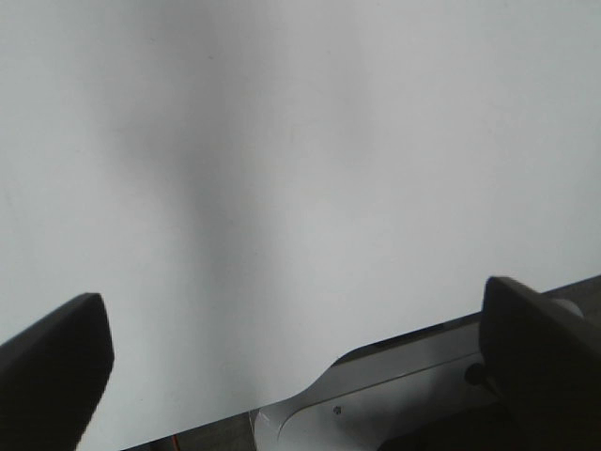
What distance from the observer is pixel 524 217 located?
36.6 centimetres

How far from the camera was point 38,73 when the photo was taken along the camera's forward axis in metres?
0.256

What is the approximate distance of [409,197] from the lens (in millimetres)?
337

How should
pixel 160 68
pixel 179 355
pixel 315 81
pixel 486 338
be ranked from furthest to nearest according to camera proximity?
1. pixel 179 355
2. pixel 315 81
3. pixel 160 68
4. pixel 486 338

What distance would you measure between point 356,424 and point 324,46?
0.292 meters

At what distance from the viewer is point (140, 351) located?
0.318m

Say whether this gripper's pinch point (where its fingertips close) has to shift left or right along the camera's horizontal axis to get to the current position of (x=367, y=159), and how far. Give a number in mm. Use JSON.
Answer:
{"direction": "right", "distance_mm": 48}

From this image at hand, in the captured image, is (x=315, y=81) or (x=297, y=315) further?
(x=297, y=315)

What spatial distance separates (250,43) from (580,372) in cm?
24.5

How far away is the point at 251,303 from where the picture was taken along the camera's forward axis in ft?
1.080

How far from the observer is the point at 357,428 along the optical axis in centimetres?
38.0

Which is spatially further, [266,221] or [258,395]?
[258,395]

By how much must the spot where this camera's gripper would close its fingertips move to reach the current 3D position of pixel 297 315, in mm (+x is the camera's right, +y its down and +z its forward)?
(-1, 49, 220)

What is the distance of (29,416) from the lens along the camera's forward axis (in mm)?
87

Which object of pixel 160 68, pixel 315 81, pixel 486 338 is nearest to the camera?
pixel 486 338

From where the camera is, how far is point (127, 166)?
11.11 inches

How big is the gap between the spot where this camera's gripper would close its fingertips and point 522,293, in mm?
54

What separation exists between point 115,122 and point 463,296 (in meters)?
0.287

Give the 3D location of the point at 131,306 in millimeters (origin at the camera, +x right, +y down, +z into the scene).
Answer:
(-110, 67, 308)

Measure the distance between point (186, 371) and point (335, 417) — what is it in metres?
0.128

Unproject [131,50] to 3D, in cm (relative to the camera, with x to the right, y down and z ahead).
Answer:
(-9.4, -8.7, 26.3)

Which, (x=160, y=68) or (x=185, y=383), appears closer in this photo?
(x=160, y=68)

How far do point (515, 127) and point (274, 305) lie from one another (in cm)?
21.8

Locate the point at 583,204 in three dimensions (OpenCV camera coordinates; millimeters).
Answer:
(231, -1, 379)

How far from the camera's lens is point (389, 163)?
32.5 cm

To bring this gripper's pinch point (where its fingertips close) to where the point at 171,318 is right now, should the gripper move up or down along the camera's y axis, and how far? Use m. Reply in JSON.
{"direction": "down", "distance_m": 0.046}

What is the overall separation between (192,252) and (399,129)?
164mm
